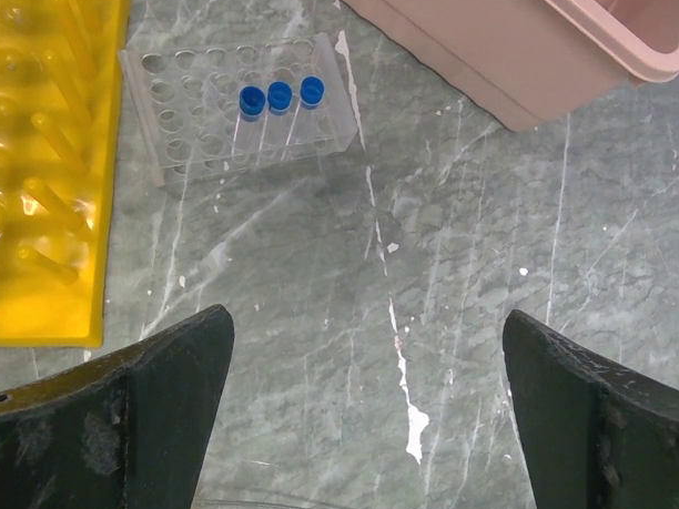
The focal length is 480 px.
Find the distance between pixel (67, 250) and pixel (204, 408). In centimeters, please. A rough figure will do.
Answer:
Straight line: 20 cm.
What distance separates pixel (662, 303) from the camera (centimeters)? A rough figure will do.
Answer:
Depth: 40 cm.
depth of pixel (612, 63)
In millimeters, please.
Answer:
Approximately 265 mm.
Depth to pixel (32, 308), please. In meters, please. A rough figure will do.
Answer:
The depth is 0.28 m.
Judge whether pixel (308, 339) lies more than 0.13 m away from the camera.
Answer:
Yes.
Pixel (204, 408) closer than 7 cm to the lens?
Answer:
No.
